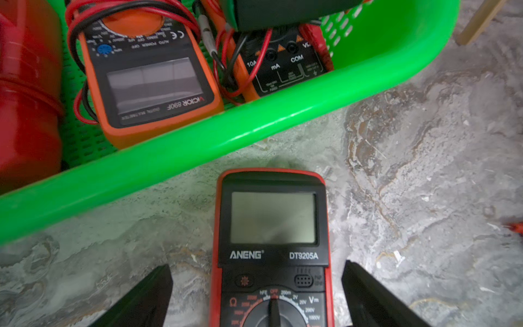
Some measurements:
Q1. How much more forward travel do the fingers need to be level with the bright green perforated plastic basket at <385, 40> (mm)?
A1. 74mm.

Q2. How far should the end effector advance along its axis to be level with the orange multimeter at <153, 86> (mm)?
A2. 69mm.

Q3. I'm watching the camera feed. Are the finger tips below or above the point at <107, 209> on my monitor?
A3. Below.

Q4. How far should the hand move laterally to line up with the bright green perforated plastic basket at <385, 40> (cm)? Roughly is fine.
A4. Right: 8cm.

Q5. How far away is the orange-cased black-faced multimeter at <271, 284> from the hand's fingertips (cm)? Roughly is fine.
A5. 3cm.

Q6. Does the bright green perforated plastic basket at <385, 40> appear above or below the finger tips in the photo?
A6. Above.

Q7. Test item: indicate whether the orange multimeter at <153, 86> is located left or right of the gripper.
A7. Left.

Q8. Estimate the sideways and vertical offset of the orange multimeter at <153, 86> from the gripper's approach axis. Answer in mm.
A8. Left: 69mm / up: 78mm.

